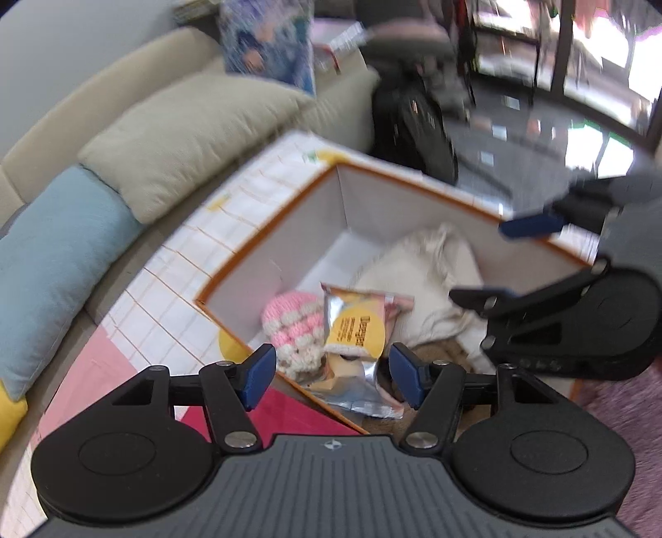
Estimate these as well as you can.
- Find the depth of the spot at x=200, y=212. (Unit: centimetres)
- About 46.9 cm from the camera.
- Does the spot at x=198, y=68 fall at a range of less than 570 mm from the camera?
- no
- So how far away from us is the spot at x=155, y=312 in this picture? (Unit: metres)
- The camera is 0.371 m from the spot at x=155, y=312.
